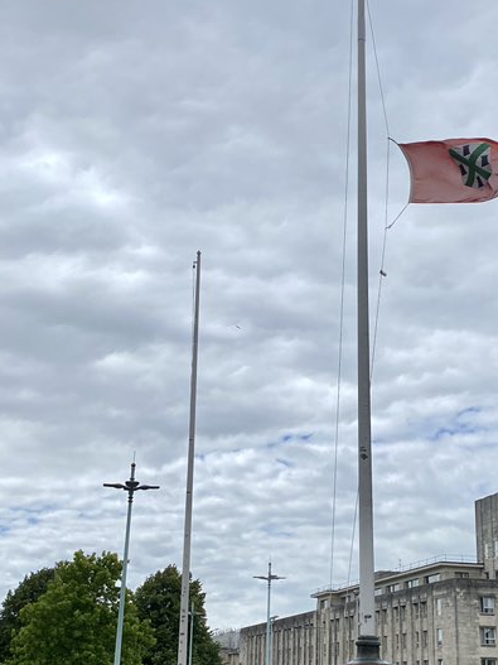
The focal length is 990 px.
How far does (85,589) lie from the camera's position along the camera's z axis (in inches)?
1712

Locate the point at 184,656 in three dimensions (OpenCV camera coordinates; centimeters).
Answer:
(-160, 801, 2407)

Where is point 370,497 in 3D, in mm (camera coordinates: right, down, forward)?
(1442, 1970, 11611)

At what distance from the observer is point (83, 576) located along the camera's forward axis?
144 feet

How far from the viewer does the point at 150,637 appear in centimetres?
4780

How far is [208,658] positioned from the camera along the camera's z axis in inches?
3073

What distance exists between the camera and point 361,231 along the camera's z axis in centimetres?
1314

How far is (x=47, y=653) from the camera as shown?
138 ft

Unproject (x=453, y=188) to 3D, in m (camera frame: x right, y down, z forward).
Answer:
(2.82, -1.97, 13.68)

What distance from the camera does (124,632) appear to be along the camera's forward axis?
44163 mm

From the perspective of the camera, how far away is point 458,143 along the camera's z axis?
45.6 ft

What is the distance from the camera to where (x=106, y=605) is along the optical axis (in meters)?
44.0
